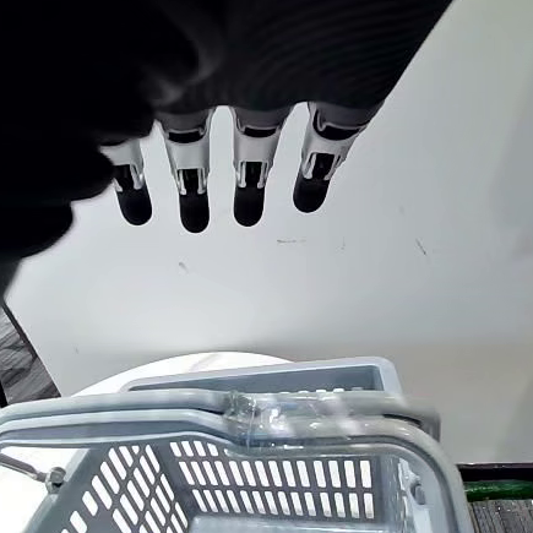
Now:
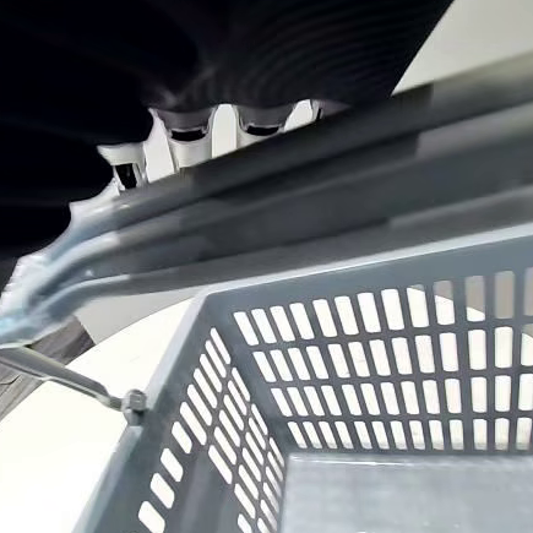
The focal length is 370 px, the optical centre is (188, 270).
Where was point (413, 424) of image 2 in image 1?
[280, 495]
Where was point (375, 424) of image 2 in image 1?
[255, 494]
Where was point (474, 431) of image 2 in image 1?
[321, 502]
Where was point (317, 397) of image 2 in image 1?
[212, 471]
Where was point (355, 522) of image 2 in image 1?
out of view
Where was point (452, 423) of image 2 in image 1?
[306, 495]
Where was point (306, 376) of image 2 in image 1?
[203, 454]
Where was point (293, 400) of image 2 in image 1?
[195, 472]
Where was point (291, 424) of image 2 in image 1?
[194, 491]
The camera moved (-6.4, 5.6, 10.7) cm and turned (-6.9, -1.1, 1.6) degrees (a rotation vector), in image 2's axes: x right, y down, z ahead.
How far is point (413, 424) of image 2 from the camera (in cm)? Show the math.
Same point in image 1: (280, 495)
Lens distortion: small
With the camera's turn undone = (280, 495) rotated by (6.9, 1.1, -1.6) degrees = (287, 436)
Disparity in x = 287 − 413 = -126 px
Pixels from centre = 287 − 188 = 99 px
Depth = (focal length × move right − pixels from centre × move ahead) ÷ disparity = (370 × (-6.4) − 99 × 10.7) ÷ (-126) = (-2368 − 1059.3) ÷ (-126) = -3427.3 ÷ (-126) = 27.2 cm
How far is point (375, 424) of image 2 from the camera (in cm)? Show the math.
Same point in image 1: (255, 494)
Lens distortion: small
With the camera's turn undone = (255, 494) rotated by (6.9, 1.1, -1.6) degrees = (263, 436)
Disparity in x = 263 − 375 = -112 px
Pixels from centre = 263 − 188 = 75 px
Depth = (focal length × move right − pixels from centre × move ahead) ÷ disparity = (370 × (-6.4) − 75 × 10.7) ÷ (-112) = (-2368 − 802.5) ÷ (-112) = -3170.5 ÷ (-112) = 28.3 cm
